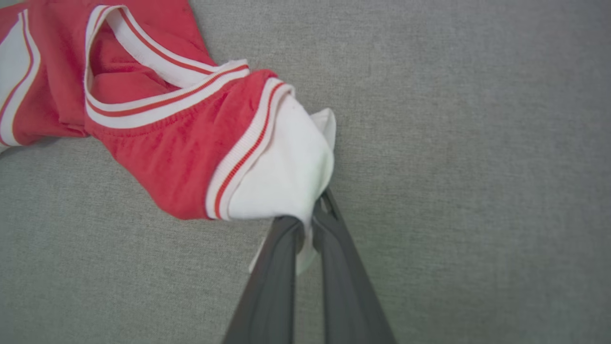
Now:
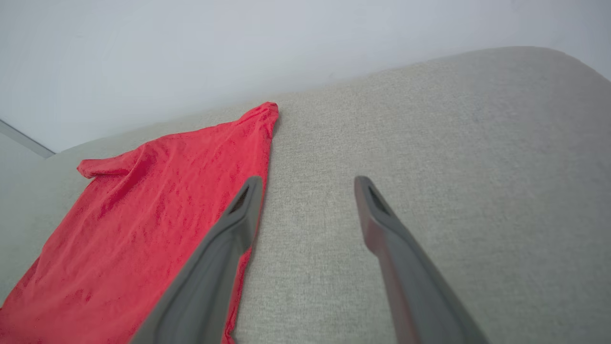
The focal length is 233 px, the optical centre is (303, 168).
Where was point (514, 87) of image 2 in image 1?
out of view
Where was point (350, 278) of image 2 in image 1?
[395, 125]
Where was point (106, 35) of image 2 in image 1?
out of view
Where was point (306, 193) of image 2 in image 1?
[347, 32]
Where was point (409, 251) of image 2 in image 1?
on the gripper
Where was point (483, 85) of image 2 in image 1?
out of view
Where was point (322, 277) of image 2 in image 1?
[363, 121]
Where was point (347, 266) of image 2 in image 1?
[393, 113]
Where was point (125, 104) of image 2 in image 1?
out of view
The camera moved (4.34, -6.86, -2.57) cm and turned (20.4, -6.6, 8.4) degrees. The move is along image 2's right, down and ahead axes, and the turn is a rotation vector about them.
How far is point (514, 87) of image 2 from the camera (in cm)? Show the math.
Match in image 1: out of view, so can't triangulate
Depth ~ 25.3 cm
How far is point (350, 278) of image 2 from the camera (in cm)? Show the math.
Match in image 1: (395, 125)
Lens distortion: small
With the camera's turn undone = (395, 125) rotated by (-20.4, 6.6, -8.4) degrees = (425, 193)
Parallax in y = 193 - 278 = -85 px
Pixels from centre = 193 - 168 = 25 px
Depth = (focal length * move down - pixels from centre * move ahead) / parallax = (233 * (-6.86) - 25 * (-2.57)) / (-85) = (-1598.38 - (-64.25)) / (-85) = -1534.13 / (-85) = 18.0 cm
